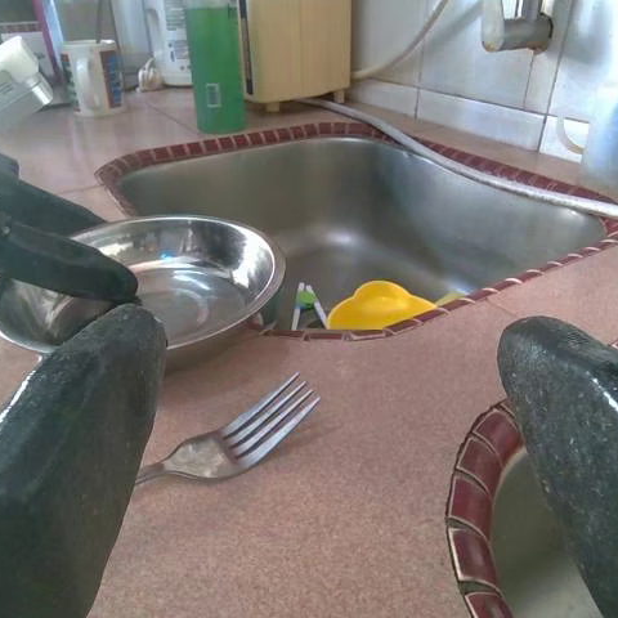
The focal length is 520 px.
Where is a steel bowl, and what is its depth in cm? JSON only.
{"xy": [206, 271], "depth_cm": 31.3}
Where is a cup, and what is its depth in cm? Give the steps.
Pixel: (92, 71)
Endpoints: (67, 81), (121, 73)
Apparent size = √((121 − 67)² + (81 − 73)²) = 55 px
True size ≈ 7.2 cm
Distance = focal length × true size / apparent size = 520 × 7.2 / 55 = 68.1 cm
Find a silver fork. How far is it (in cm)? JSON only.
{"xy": [220, 453], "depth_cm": 19.6}
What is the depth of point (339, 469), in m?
0.19
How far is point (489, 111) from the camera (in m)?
0.58
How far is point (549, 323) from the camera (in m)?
0.09
